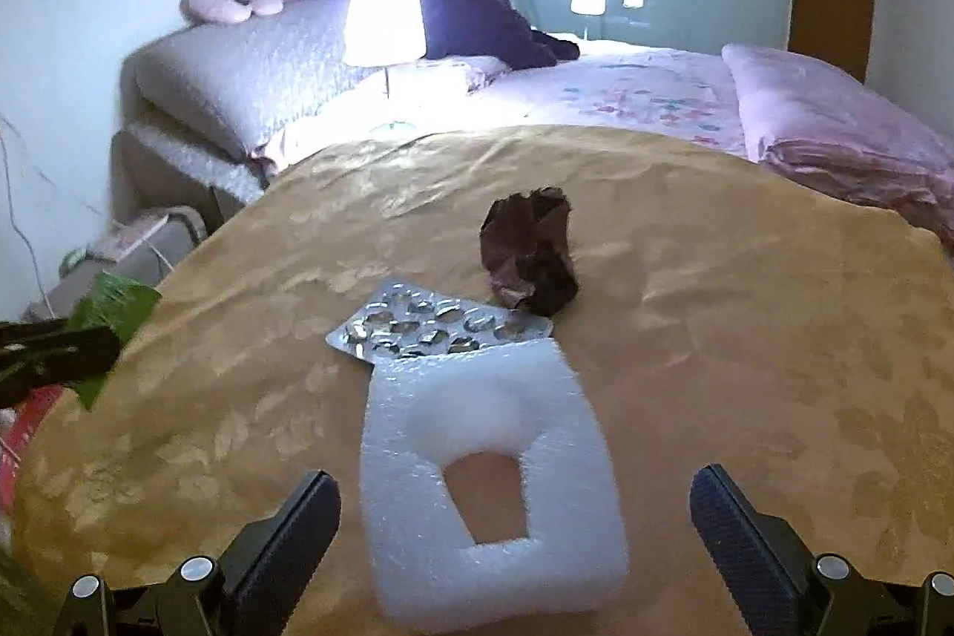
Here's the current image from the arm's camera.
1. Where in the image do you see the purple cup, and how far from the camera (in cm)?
I don't see the purple cup anywhere in the frame.
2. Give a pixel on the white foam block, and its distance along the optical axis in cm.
(489, 471), 16 centimeters
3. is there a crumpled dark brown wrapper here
yes
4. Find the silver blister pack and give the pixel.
(438, 327)
